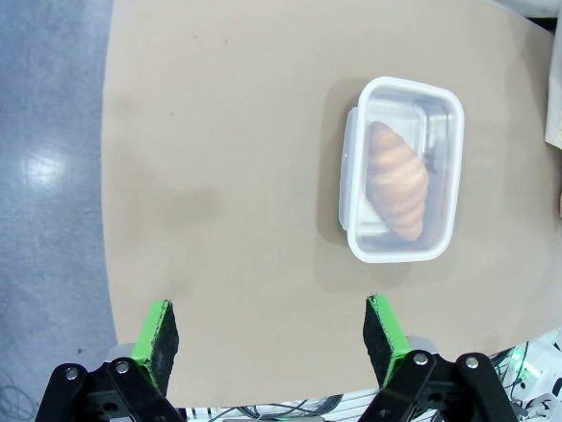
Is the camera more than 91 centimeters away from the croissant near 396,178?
No

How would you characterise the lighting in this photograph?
The scene is brightly lit, with soft shadows and a patch of glare on the left.

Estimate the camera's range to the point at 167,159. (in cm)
36

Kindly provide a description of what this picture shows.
The picture shows a croissant in a translucent plastic container on a tan surface, with two black and green gripper parts visible at the lower edge.

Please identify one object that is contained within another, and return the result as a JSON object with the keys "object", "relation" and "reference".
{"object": "croissant", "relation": "in", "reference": "translucent plastic container"}

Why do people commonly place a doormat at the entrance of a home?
A doormat allows people to wipe dirt and moisture from their shoes before entering.

